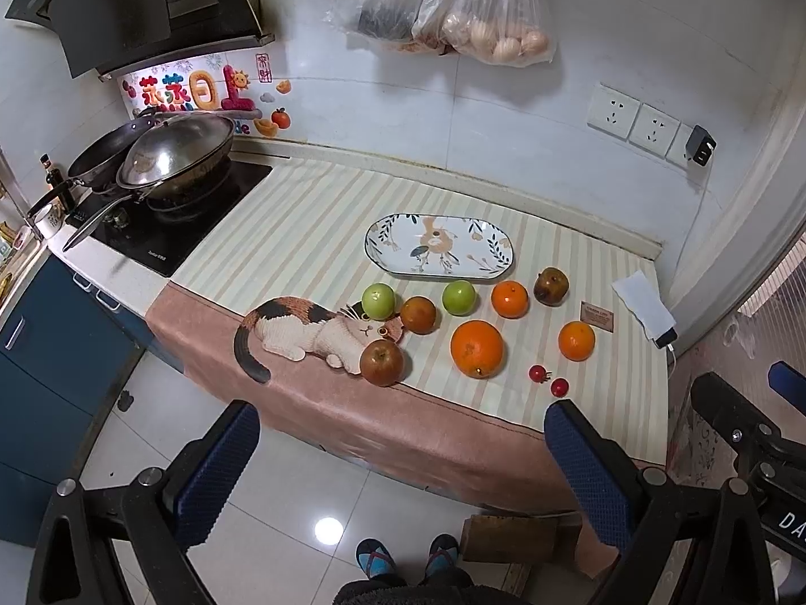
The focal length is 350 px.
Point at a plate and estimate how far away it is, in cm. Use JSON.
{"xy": [402, 244], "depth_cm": 66.0}
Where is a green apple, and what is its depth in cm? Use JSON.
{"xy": [380, 295], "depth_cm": 53.2}
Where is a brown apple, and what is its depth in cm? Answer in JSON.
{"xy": [550, 287], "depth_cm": 55.4}
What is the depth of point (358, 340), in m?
0.544
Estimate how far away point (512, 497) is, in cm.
48.5
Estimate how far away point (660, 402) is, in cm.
47.5
